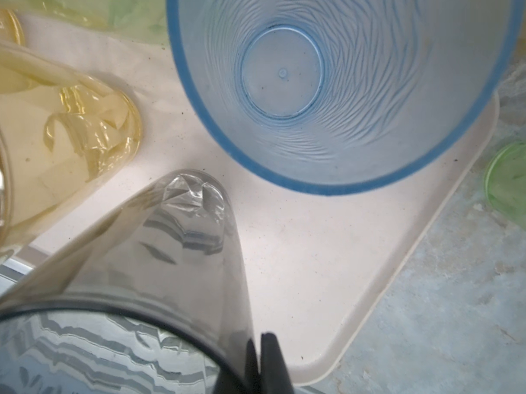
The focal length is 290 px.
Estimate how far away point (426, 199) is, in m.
0.225
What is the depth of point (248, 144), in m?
0.082
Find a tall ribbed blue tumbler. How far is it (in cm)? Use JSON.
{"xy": [304, 41], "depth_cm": 19.9}
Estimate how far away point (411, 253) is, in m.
0.230
